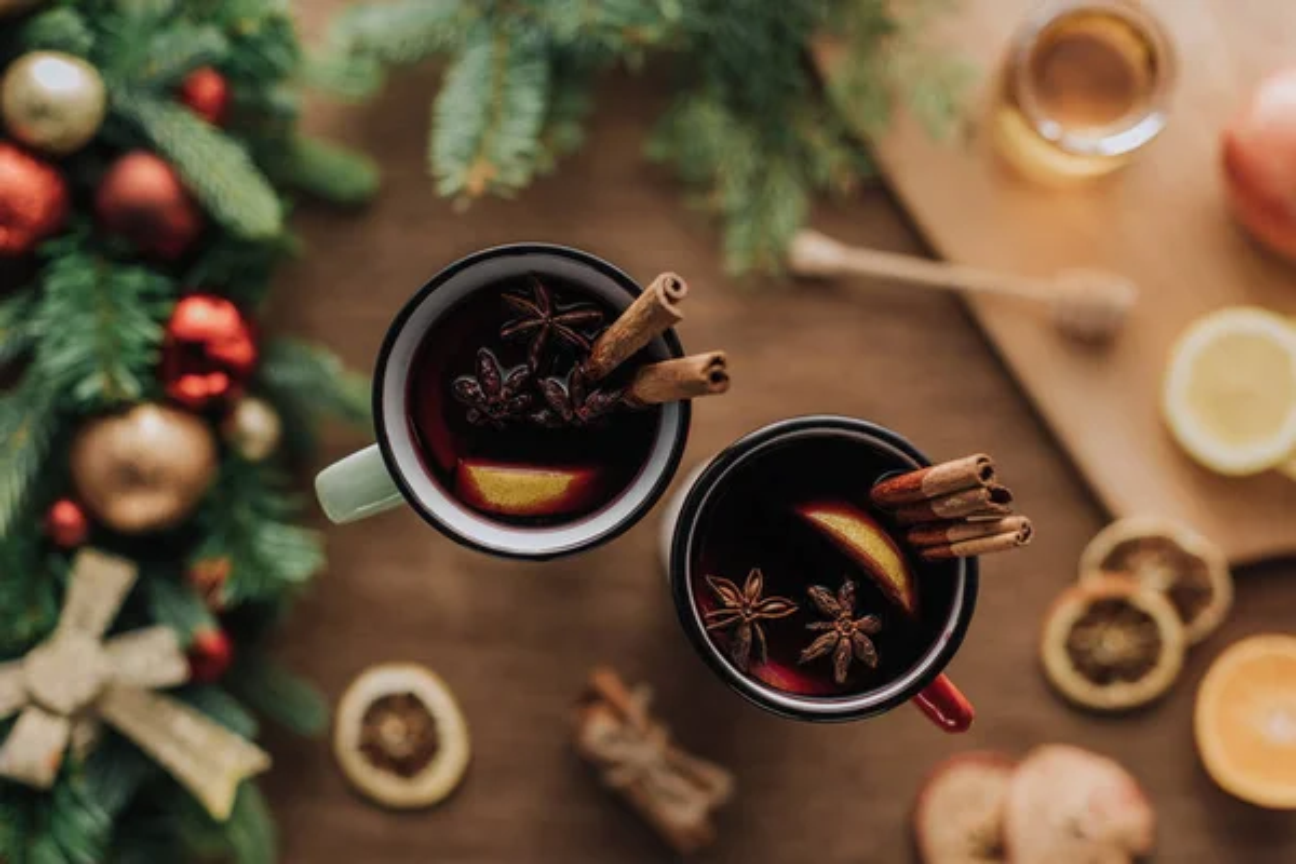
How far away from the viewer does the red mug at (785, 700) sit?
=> Close to 54.7 centimetres.
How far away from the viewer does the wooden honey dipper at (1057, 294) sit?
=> Close to 74.8 centimetres.
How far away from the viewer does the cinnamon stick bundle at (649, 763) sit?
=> Close to 74.0 centimetres.
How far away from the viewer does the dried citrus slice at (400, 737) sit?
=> Close to 75.0 centimetres.
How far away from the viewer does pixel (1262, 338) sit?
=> Close to 73.5 centimetres.
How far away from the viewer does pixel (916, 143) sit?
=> Close to 75.7 centimetres.
